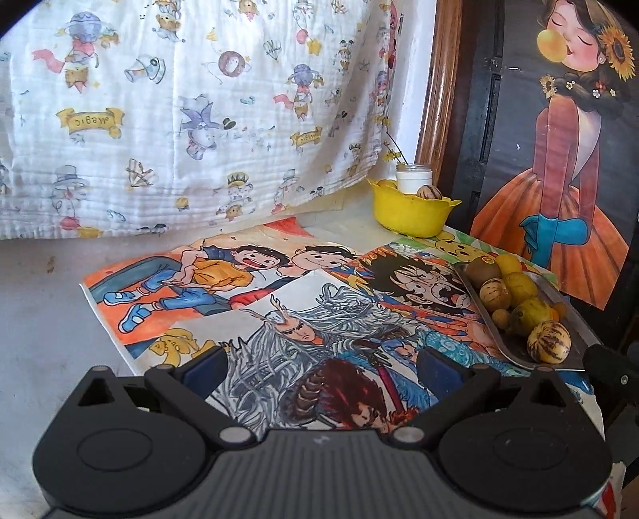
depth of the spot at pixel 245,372 19.3 centimetres.
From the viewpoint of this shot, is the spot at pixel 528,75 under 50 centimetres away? No.
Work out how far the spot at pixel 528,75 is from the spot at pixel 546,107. 12.2 centimetres.
